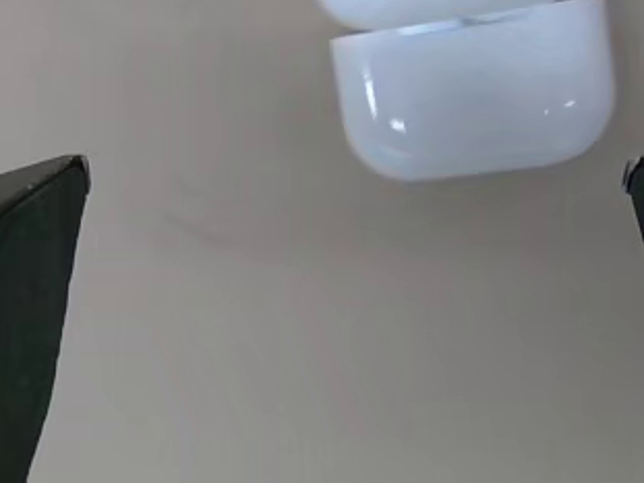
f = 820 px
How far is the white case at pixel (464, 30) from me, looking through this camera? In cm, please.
It's roughly 14.8 centimetres from the lens.
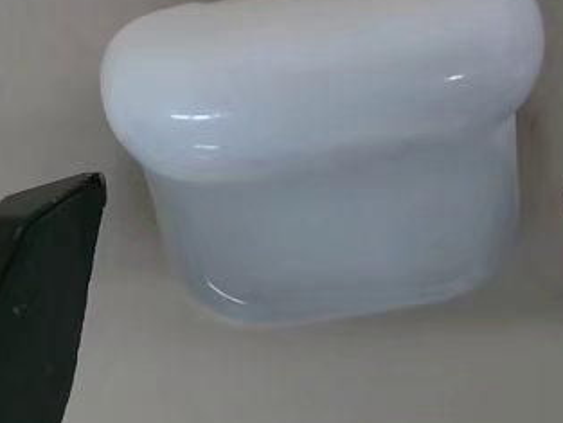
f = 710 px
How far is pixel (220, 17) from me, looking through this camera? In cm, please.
It's roughly 7.8 centimetres from the lens.
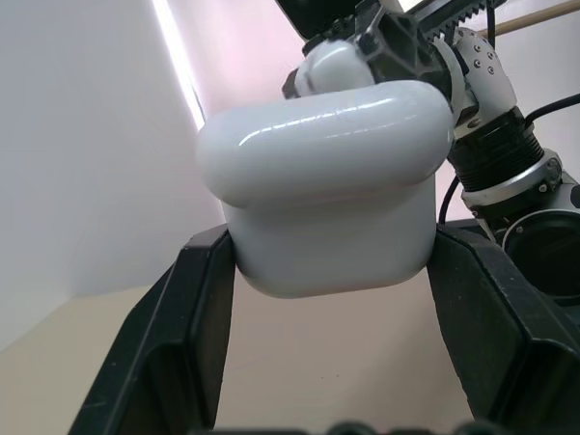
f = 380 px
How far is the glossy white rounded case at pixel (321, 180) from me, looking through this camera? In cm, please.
It's roughly 7.3 centimetres from the lens.
